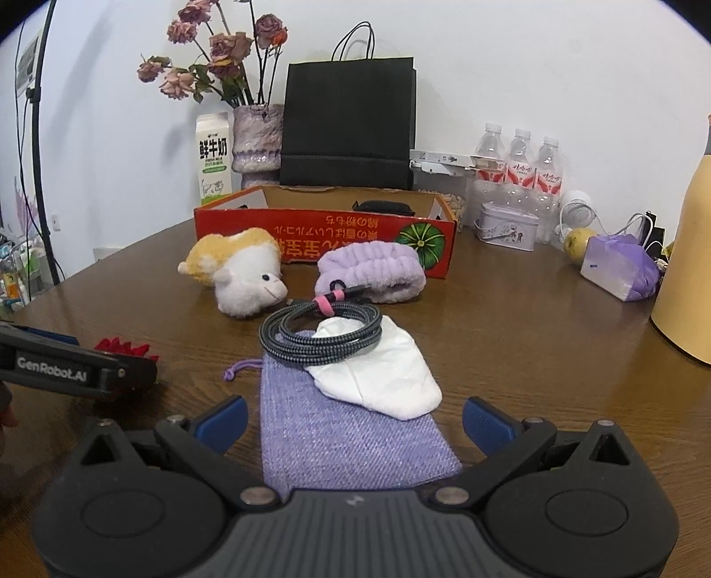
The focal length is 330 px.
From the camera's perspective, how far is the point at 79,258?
109.5cm

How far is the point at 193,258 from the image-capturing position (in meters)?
0.311

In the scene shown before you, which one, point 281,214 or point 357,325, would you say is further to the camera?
point 281,214

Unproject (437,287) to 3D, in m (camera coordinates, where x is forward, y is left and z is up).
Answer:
(0.360, -0.089, 0.037)

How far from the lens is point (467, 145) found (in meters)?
0.586

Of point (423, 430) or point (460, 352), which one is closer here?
point (423, 430)

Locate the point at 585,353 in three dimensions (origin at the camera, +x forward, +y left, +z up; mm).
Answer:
(254, -213, -31)

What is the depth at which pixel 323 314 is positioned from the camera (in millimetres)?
277

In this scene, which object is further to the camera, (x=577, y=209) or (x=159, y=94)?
(x=159, y=94)

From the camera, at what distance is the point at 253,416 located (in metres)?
0.186

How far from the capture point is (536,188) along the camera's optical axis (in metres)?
0.539

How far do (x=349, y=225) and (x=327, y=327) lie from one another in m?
0.159

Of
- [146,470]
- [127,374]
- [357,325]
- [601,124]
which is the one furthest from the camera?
[601,124]

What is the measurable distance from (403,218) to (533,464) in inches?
12.38

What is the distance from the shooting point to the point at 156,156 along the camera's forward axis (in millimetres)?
770

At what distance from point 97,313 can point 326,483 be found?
317 mm

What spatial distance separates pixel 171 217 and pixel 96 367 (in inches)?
35.99

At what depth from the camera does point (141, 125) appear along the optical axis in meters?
0.728

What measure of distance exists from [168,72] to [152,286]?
0.467 metres

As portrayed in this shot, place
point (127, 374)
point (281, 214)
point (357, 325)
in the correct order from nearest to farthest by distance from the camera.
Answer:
point (127, 374) → point (357, 325) → point (281, 214)

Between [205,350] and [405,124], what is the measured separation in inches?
19.16

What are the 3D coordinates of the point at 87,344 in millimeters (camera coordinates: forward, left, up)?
(233, 252, -22)

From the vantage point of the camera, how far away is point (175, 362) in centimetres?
22.4
